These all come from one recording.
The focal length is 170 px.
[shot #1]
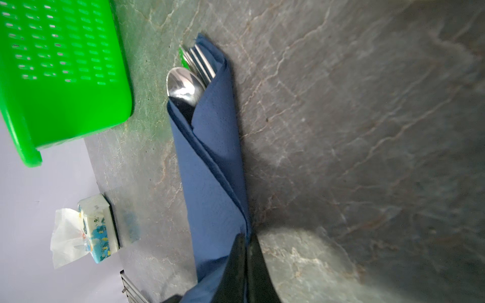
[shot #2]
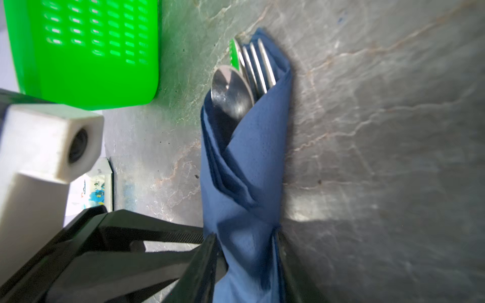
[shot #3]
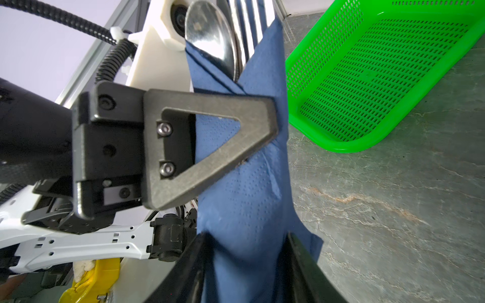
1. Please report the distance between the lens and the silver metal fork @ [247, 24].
7.5 cm
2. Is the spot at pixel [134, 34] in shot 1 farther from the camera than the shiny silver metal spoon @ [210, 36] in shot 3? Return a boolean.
True
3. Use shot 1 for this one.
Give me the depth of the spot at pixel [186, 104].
12.1 cm
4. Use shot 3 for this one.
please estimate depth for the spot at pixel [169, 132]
9.7 cm
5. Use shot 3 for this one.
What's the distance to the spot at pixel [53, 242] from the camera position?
26.9 cm
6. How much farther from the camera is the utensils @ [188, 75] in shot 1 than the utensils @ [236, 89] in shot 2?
2.0 cm
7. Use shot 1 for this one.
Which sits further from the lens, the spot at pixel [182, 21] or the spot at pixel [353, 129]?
The spot at pixel [182, 21]
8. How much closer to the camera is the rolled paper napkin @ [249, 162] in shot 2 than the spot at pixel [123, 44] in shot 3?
3.9 cm
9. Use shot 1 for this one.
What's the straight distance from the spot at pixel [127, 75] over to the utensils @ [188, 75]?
15.3 cm
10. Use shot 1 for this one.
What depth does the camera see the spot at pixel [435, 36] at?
5.5 cm
